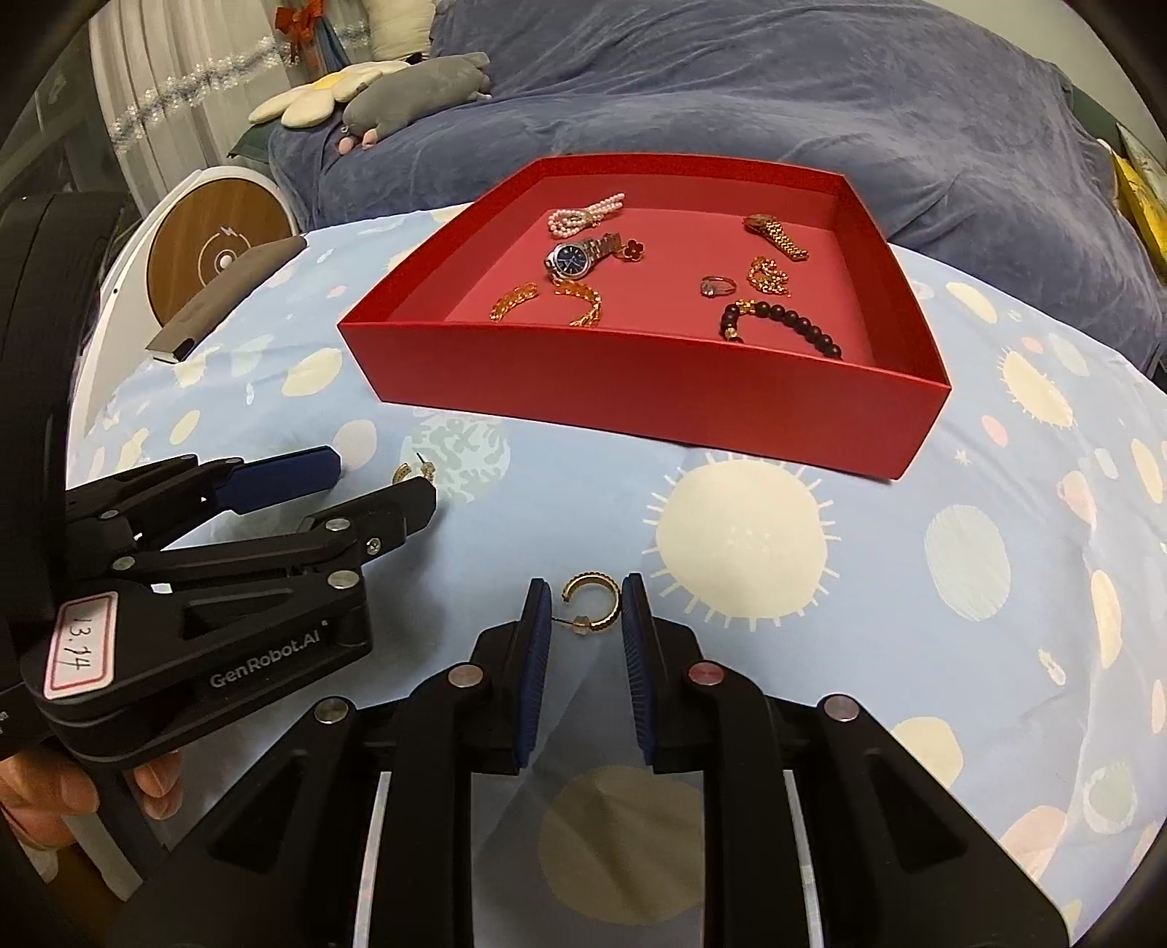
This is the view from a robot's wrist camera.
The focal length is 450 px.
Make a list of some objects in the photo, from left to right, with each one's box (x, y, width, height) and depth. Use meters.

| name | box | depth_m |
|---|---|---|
| red box | [339, 154, 611, 325] | 0.239 |
| gold bracelet | [489, 282, 49, 40] | 0.242 |
| silver wristwatch | [544, 233, 80, 49] | 0.247 |
| pearl bracelet | [547, 193, 78, 46] | 0.290 |
| silver ring | [700, 276, 37, 22] | 0.224 |
| black bead bracelet | [720, 300, 122, 59] | 0.185 |
| gold bracelet | [748, 256, 41, 39] | 0.234 |

